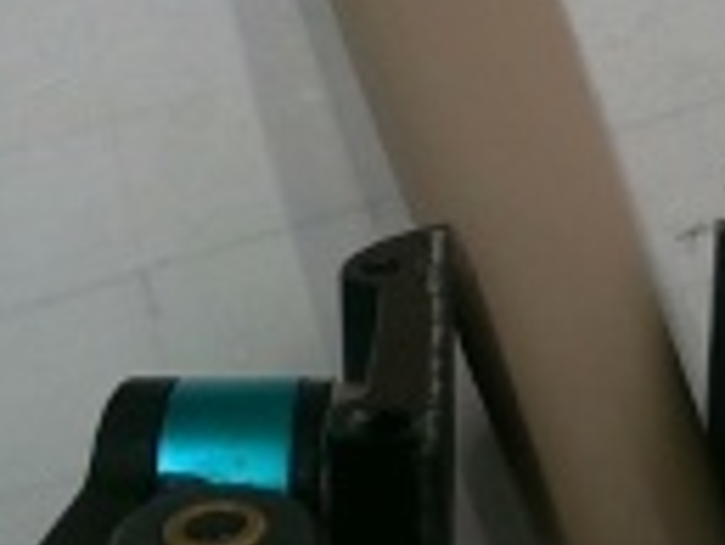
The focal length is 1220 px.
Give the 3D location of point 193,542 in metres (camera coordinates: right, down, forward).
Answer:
(-0.009, 0.014, 0.066)

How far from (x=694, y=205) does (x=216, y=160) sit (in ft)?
0.167

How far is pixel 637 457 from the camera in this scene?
0.086m

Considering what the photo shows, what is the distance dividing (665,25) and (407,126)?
43 mm

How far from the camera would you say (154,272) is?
0.419 ft

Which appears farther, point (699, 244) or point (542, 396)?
point (699, 244)

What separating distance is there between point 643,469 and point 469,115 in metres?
0.034

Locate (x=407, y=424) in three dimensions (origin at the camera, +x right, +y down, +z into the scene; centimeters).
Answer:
(0.3, 0.9, 7.0)

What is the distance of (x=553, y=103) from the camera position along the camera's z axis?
0.102 metres

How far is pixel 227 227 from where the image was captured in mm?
129

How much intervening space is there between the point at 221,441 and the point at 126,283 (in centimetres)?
5.2

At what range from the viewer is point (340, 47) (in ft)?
0.453

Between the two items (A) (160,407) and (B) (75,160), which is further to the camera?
(B) (75,160)

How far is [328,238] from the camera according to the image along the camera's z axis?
0.127 meters

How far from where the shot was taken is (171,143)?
135 mm

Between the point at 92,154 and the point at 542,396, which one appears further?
the point at 92,154

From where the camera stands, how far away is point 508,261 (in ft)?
0.314

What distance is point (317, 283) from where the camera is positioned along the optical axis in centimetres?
12.5

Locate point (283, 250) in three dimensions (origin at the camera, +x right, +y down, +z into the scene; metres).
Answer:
(-0.008, -0.002, 0.127)

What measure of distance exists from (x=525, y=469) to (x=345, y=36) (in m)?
0.061

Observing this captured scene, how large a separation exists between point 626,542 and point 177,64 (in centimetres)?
8.0
